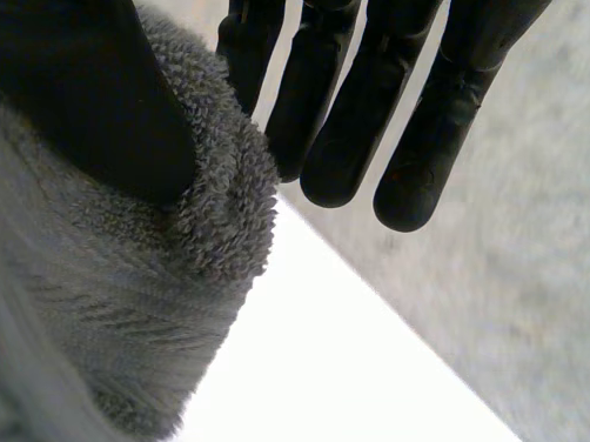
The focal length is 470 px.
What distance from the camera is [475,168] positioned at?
645 millimetres

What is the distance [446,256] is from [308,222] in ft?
0.717

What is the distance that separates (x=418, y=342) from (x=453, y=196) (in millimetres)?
218

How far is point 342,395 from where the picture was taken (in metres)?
0.476

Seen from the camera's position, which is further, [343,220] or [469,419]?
[343,220]

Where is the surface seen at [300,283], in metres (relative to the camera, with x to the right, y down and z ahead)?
(0.006, 0.080, 0.596)

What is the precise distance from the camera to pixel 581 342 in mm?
614

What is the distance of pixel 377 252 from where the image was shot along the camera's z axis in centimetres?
72.1

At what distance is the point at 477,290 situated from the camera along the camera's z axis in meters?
0.662

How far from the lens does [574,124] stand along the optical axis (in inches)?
23.16

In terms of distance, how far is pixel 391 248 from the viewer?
70.9cm

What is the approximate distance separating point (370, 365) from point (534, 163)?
0.331m

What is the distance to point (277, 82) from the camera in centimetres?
76.2

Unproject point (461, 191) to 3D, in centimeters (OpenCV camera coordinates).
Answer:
(22.9, -4.2, 65.6)

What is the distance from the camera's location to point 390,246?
27.96 inches

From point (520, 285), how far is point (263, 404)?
0.410 meters

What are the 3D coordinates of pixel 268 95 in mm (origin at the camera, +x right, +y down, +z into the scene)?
(-45, -211, 776)

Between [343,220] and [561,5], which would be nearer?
[561,5]

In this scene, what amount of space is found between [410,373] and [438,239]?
0.193 metres

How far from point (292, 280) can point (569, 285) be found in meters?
0.353
